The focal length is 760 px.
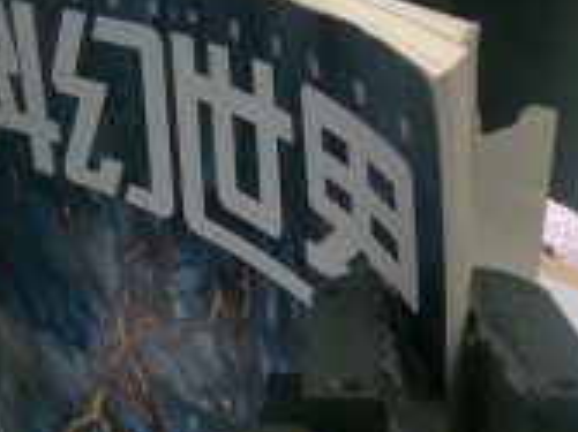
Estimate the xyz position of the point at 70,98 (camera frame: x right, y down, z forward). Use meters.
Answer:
(-0.048, -0.026, 0.176)

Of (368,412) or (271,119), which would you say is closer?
(368,412)

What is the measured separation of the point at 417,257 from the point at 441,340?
0.011 metres

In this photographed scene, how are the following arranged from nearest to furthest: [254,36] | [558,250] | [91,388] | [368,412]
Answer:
[368,412]
[254,36]
[91,388]
[558,250]

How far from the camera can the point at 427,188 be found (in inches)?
3.44

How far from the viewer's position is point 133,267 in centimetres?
17.8

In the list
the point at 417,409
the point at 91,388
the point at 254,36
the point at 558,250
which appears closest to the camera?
the point at 417,409

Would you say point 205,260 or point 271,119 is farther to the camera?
point 205,260

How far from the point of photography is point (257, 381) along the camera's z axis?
0.156m

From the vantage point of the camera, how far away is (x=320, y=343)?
0.268 ft

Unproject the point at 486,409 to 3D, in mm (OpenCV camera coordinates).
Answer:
(23, 22, 84)

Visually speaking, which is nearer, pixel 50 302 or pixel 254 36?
pixel 254 36

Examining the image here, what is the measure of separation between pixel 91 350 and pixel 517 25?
1572 millimetres

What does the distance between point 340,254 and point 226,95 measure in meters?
0.038

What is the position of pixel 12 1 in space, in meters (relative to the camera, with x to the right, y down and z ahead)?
(-0.061, -0.047, 0.180)

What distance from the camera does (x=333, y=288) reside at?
9.5cm

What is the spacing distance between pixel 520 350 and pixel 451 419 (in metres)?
0.018

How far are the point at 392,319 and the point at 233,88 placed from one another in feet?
0.172

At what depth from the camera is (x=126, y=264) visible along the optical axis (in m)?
0.180

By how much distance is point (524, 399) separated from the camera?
0.236ft

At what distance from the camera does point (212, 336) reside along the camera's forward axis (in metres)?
0.165

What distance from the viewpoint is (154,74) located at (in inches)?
5.90
